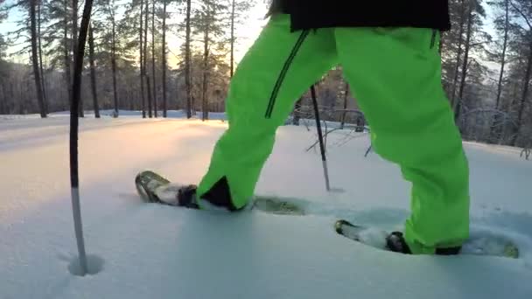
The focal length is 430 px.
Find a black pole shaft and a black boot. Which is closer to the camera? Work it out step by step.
Black pole shaft: at (320, 137), depth ≈ 241.8 cm
Black boot: at (404, 248), depth ≈ 164.1 cm
Depths: 164.1 < 241.8
Closer to the camera: black boot
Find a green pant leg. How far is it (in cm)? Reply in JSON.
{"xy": [412, 126], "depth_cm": 148.4}
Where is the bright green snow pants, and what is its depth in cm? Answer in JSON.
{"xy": [381, 101], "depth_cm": 149.0}
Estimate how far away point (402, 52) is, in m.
1.442
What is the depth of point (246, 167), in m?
1.806
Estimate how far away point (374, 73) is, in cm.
146.5
